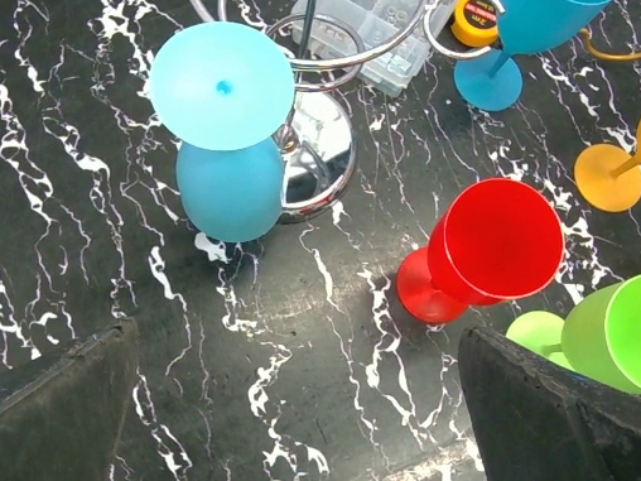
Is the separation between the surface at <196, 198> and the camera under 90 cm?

Yep.

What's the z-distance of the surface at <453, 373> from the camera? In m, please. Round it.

0.51

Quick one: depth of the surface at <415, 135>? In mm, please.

567

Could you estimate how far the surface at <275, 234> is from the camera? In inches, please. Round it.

21

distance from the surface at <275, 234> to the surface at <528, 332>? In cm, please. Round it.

26

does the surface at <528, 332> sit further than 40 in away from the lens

Nope.

